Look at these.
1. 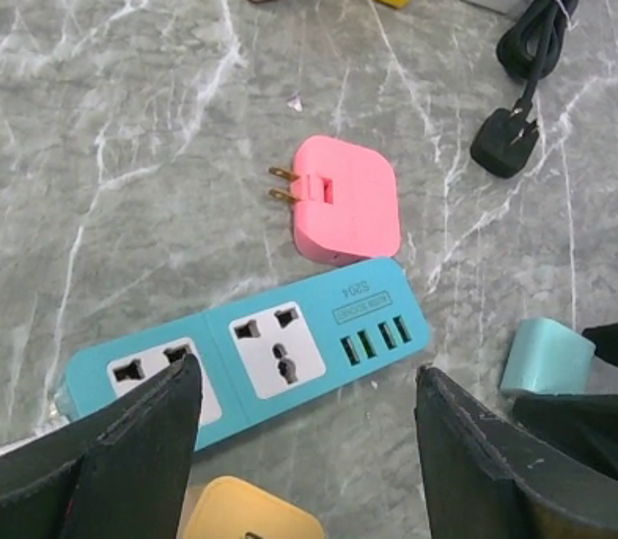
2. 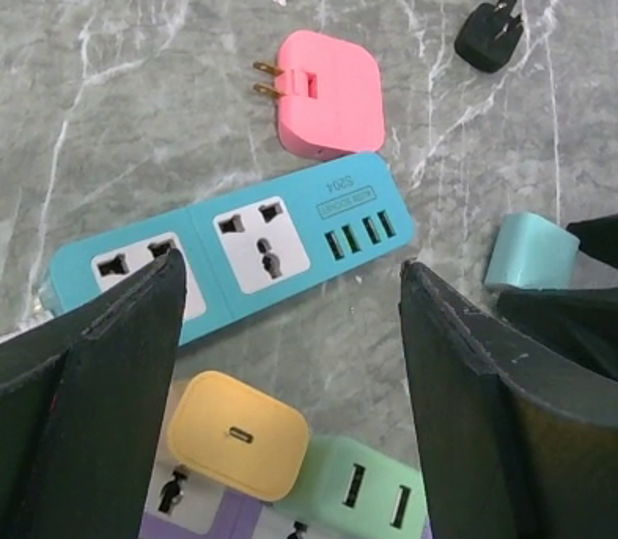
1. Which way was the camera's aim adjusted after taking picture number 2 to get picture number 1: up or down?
Up
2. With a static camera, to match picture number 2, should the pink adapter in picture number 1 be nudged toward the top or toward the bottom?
Toward the top
